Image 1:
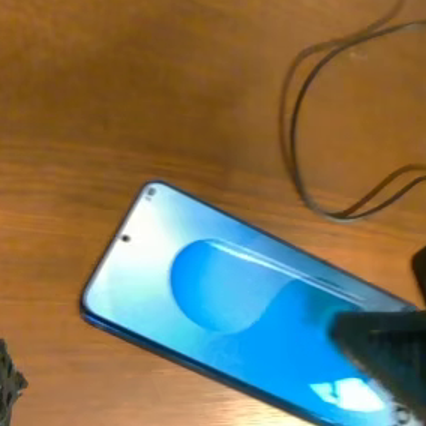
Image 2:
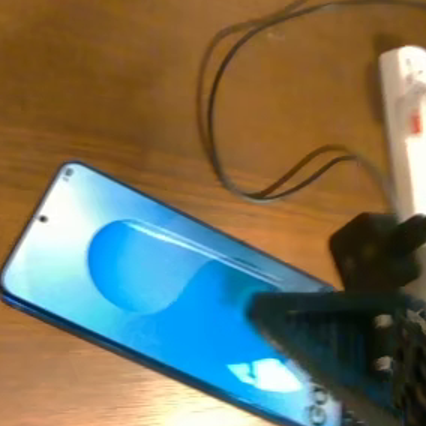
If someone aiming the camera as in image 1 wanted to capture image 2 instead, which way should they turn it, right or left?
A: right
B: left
A: right
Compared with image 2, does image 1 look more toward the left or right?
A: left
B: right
A: left
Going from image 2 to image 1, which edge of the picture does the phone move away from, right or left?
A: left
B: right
A: left
